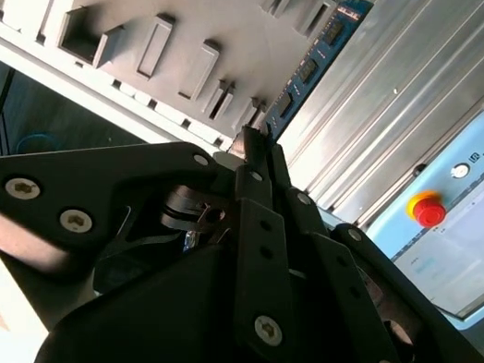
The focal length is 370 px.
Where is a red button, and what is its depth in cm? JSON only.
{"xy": [429, 211], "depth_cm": 36.3}
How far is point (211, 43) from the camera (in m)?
0.336
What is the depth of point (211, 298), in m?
0.076
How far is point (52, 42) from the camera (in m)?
0.347
